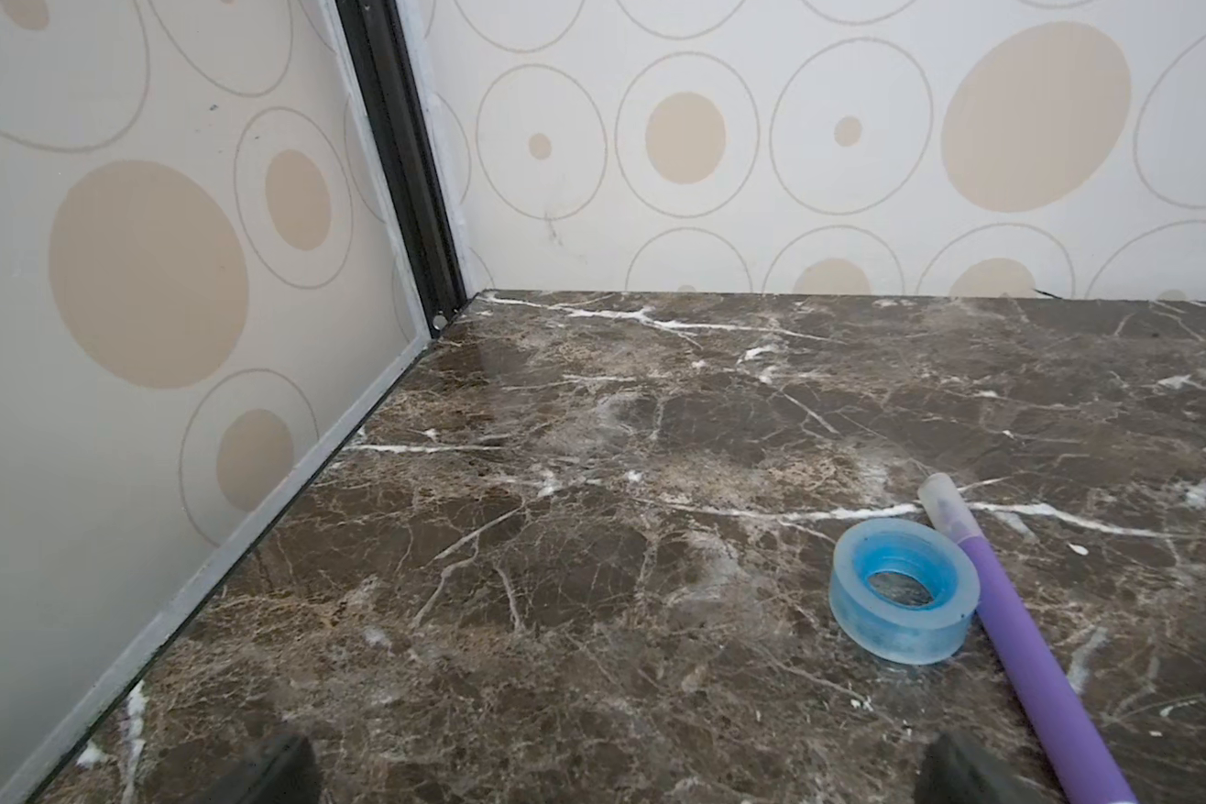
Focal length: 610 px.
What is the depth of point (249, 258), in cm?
36.6
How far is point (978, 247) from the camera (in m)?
0.440
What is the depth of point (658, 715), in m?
0.211
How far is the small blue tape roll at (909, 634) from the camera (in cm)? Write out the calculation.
Physical span ≈ 5.1 cm
Edges: (880, 655), (923, 525)
Span in pixels = √((923 − 880)² + (655 − 525)²) = 137 px
Distance = focal length × physical span ÷ span in pixels = 610 × 5.1 ÷ 137 = 22.7 cm
